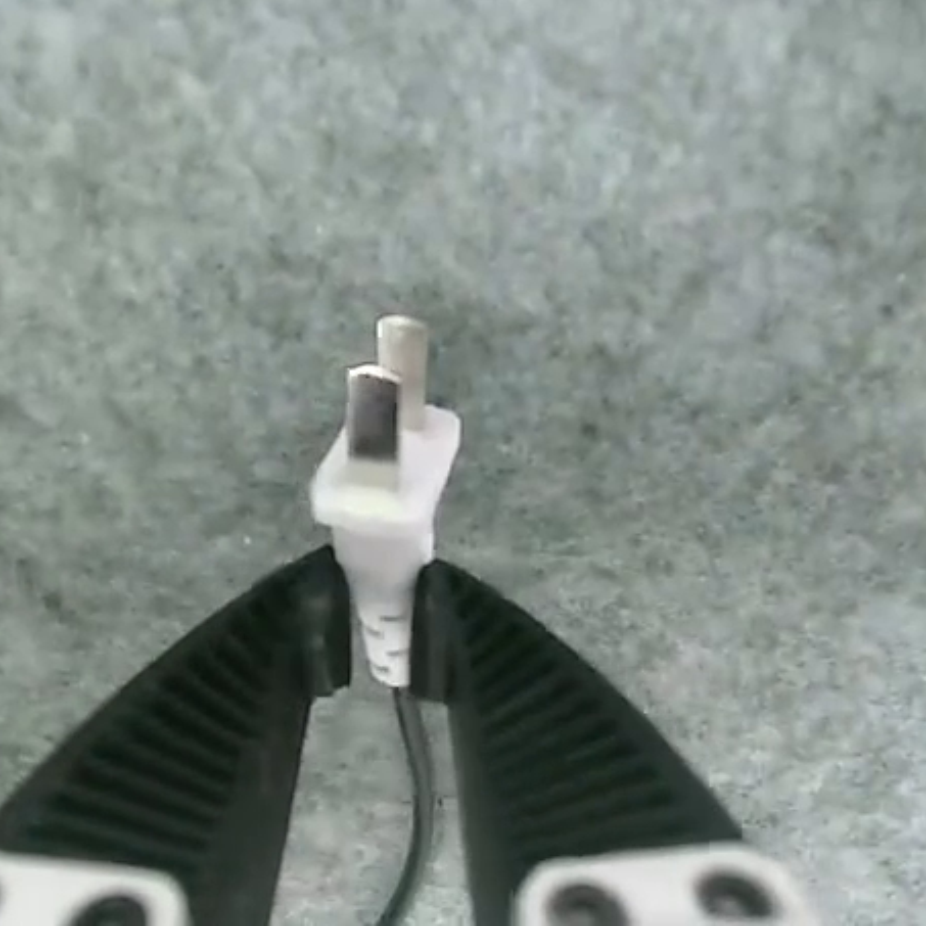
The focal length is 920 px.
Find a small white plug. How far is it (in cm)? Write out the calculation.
Pixel: (381, 481)
Edges: (354, 608), (416, 322)
Size in the image = √((416 - 354)² + (608 - 322)²) = 293 px
Real size ≈ 4.0 cm
Distance from the camera = focal length × real size / size in the image = 920 × 4.0 / 293 = 12.6 cm
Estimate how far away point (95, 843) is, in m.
0.080
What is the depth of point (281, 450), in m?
0.131
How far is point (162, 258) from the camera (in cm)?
11.9
